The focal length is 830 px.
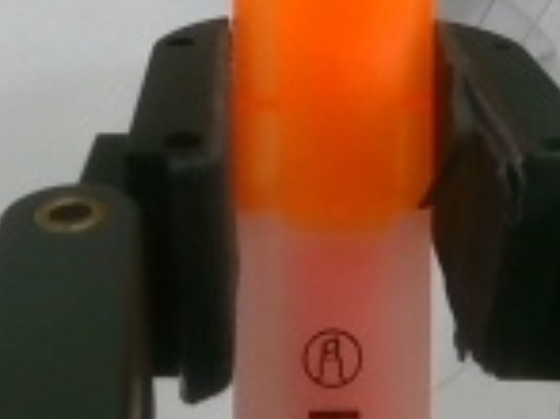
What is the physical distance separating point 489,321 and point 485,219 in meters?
0.01

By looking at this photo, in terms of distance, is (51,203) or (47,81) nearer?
(51,203)

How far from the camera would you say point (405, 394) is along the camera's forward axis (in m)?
0.11

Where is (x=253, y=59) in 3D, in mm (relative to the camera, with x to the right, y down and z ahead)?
(-3, -18, 100)

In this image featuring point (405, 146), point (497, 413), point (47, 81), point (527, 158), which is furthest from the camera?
point (47, 81)

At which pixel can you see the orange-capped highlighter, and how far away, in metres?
(325, 268), 0.102 metres

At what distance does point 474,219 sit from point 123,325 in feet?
0.14

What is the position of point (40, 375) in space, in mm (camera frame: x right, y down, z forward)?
(-18, 12, 61)

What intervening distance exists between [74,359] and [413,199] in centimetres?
5.3

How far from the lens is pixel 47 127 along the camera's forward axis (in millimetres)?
271

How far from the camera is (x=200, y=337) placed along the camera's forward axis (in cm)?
8.5

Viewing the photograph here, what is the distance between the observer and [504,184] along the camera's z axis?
3.22 inches

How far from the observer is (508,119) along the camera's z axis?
0.283 feet

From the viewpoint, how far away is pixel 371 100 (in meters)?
0.10

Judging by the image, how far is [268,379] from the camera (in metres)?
0.10

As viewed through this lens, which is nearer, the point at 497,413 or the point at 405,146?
the point at 405,146

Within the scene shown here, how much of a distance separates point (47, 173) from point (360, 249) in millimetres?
181

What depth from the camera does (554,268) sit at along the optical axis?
8.4 centimetres
